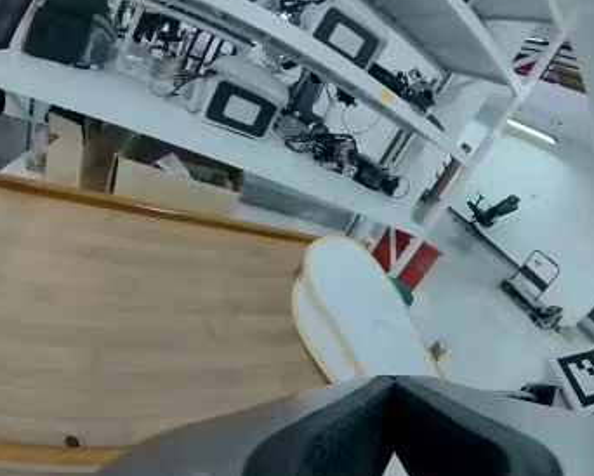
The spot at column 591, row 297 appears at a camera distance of 2.33 meters.
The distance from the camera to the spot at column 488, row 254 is 4.00 meters.
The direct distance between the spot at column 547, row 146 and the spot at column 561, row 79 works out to 1.37 meters.
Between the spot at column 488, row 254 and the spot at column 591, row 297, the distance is 2.01 meters.
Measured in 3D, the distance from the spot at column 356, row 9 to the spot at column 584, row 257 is 4.79 meters.
